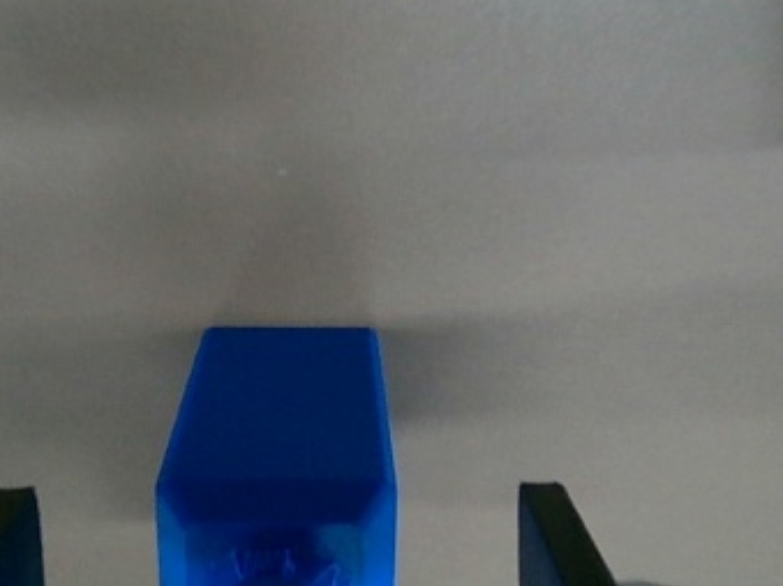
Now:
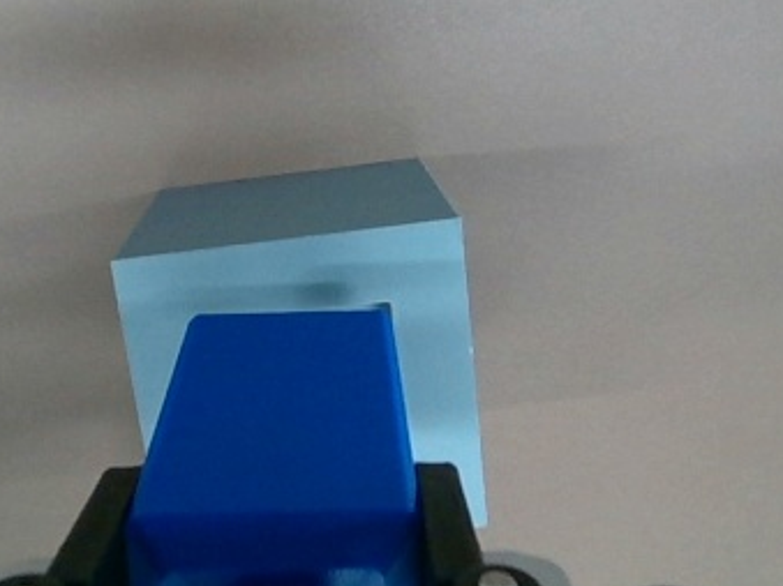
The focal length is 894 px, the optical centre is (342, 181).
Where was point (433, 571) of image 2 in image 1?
on the gripper
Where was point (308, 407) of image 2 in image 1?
moved
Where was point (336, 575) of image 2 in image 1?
moved
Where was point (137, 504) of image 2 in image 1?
on the gripper
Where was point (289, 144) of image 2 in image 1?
out of view
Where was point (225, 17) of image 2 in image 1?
out of view
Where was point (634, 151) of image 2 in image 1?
out of view
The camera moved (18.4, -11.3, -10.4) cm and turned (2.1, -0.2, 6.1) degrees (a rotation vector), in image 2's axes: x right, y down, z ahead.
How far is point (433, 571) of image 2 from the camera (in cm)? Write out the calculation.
In image 1: it moves with the camera, so can't triangulate
Depth ≈ 11.3 cm
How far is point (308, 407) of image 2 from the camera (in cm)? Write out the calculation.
In image 1: it moved, so can't triangulate
Depth ≈ 16.1 cm
